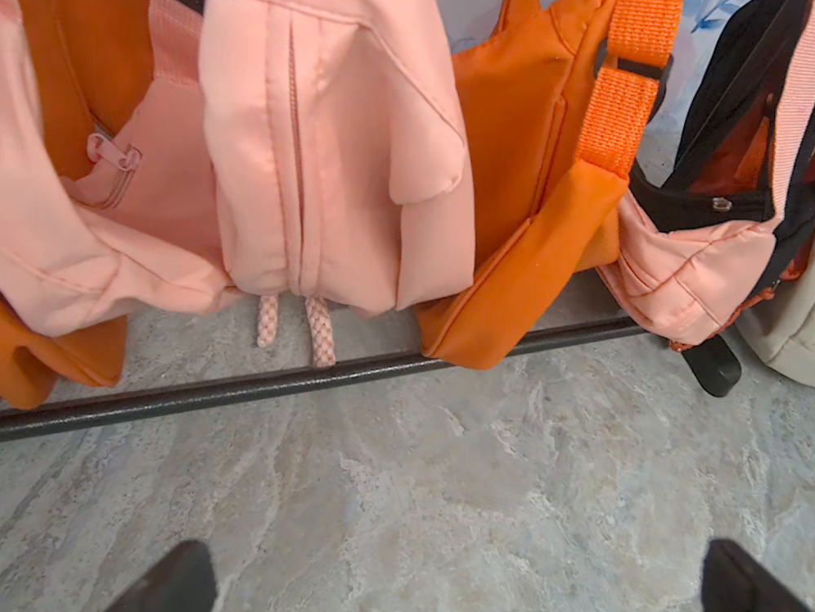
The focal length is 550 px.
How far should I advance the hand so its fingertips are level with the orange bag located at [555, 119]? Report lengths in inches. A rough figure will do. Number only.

8

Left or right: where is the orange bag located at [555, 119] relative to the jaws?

right

